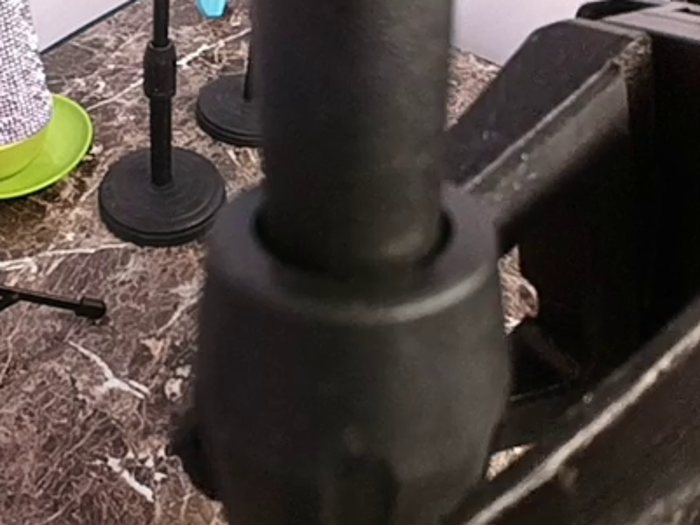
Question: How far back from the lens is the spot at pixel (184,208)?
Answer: About 467mm.

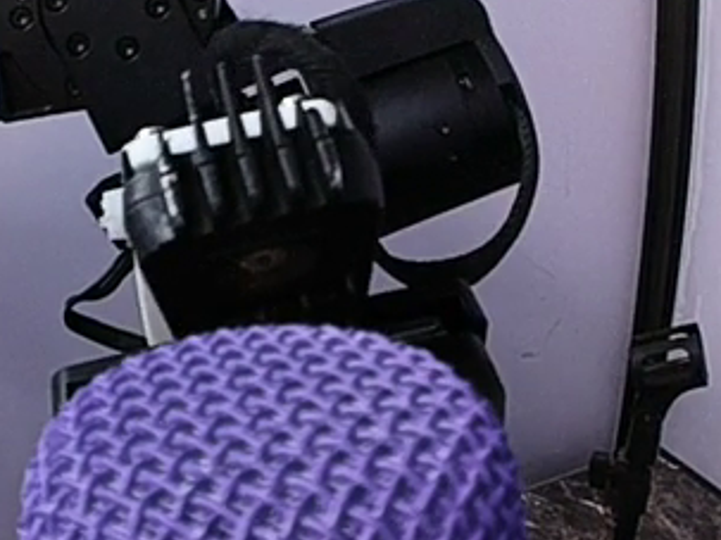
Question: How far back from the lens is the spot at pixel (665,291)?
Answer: About 773mm.

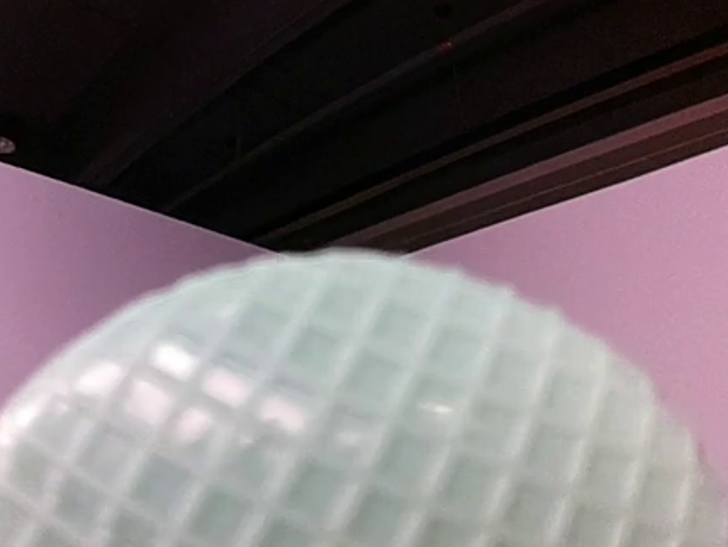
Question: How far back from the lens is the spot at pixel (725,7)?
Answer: About 1249mm.

